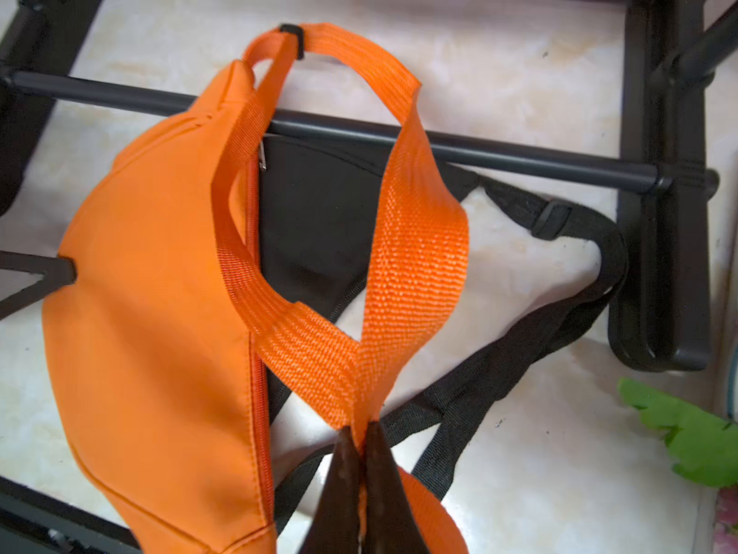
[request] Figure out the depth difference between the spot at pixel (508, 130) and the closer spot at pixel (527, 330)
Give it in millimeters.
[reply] 38
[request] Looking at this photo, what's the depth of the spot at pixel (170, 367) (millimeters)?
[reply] 220
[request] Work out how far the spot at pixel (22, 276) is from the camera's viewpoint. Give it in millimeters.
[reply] 207
